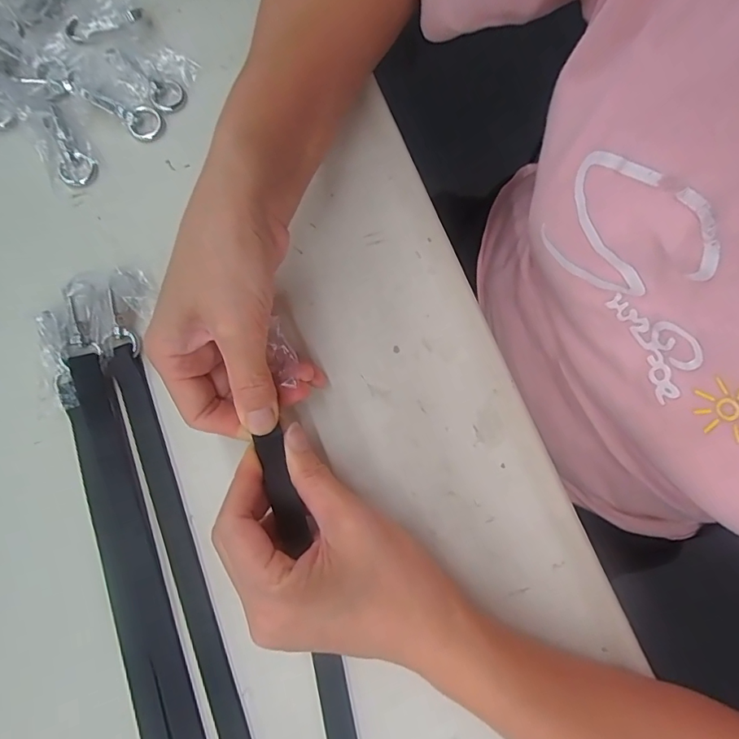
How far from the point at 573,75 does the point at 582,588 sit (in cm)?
27.0

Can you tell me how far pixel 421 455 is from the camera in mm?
277

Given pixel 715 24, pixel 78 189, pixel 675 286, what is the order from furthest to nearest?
1. pixel 78 189
2. pixel 675 286
3. pixel 715 24

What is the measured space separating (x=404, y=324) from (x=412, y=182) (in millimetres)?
95

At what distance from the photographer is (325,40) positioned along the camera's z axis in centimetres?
25.5

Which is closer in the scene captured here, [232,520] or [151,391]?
[232,520]

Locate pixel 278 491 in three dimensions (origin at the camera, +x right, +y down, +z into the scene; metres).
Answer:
(-0.049, 0.066, 0.251)

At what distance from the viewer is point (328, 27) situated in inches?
10.06

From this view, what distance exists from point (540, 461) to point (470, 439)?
1.64 inches

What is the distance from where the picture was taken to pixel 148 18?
320mm

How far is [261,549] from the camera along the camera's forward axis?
20.6 cm

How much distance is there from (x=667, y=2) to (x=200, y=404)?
10.29 inches

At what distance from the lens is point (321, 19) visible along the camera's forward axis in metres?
0.252

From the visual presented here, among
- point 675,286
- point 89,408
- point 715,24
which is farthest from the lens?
point 89,408

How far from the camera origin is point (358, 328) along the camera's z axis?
289mm

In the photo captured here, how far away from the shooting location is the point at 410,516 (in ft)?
0.886

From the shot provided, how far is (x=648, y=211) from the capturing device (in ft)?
0.653

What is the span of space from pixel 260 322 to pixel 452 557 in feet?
0.552

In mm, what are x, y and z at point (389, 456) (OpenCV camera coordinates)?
(12, 52, 276)

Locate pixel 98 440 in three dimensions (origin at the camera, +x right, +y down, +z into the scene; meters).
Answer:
(-0.163, 0.043, 0.278)

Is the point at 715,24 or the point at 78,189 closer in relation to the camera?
the point at 715,24

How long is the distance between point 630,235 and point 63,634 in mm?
627

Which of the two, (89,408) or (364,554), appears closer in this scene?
(364,554)
